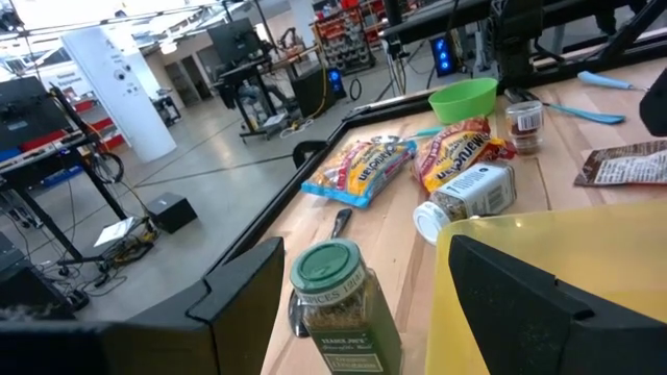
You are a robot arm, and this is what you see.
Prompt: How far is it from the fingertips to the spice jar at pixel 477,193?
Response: around 24.8 centimetres

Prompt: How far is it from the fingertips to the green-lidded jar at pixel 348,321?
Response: around 10.8 centimetres

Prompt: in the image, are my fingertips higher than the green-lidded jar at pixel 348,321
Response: yes

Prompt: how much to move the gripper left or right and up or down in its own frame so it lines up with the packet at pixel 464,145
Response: right: 13.4 centimetres, down: 2.7 centimetres

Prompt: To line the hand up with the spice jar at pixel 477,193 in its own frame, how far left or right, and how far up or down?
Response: right: 12.5 centimetres, down: 5.7 centimetres

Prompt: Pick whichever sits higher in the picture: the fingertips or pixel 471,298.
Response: the fingertips

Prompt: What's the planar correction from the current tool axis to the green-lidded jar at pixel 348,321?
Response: left: 0.3 centimetres, down: 8.6 centimetres

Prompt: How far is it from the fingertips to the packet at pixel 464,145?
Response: around 31.4 centimetres

